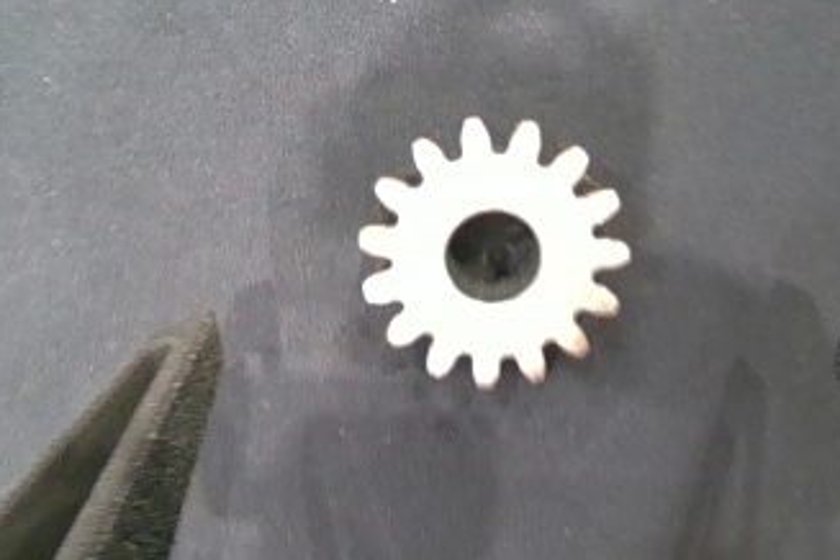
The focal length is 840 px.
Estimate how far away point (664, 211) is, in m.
0.15
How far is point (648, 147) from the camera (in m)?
0.15
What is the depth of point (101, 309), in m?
0.16
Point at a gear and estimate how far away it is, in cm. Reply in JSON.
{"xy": [497, 181], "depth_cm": 12.7}
